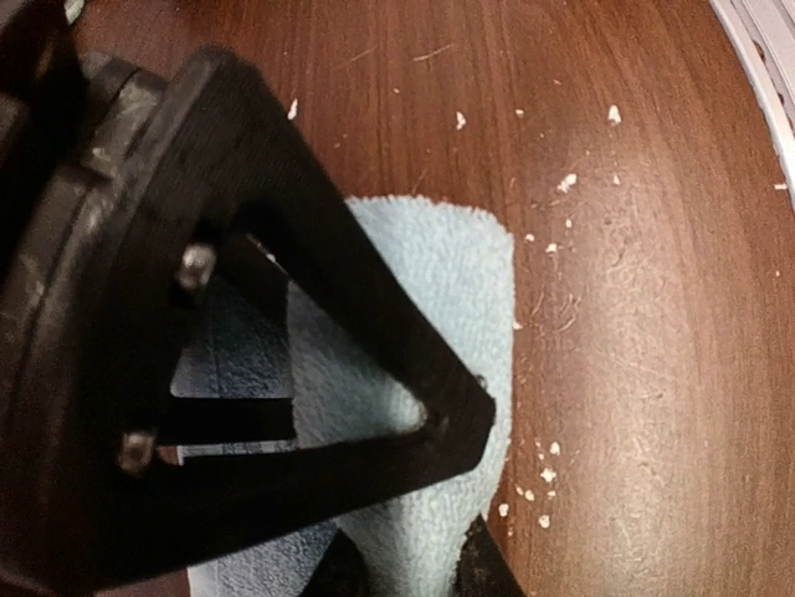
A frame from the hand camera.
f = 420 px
The fingertips will meet the light blue towel at (449, 254) after a gripper-frame move of 1 centimetre to the right, 6 centimetres up and 1 centimetre forward.
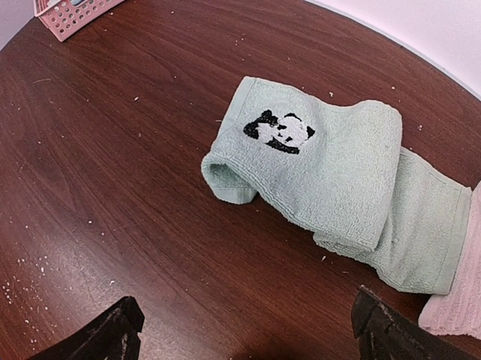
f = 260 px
The fingertips will meet the light blue towel at (321, 160) after a gripper-frame move of 7 centimetres to the right, 1 centimetre up and 14 centimetres forward.
